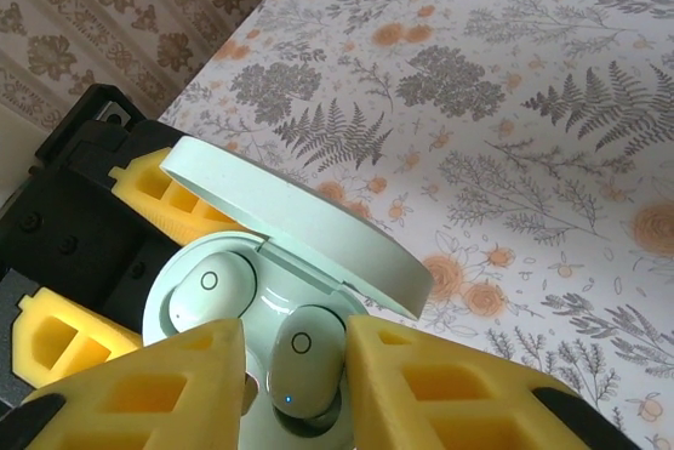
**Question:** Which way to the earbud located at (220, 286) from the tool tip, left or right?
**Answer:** The answer is left.

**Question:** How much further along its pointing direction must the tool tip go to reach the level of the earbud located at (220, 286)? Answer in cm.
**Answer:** Looks like 1.2 cm.

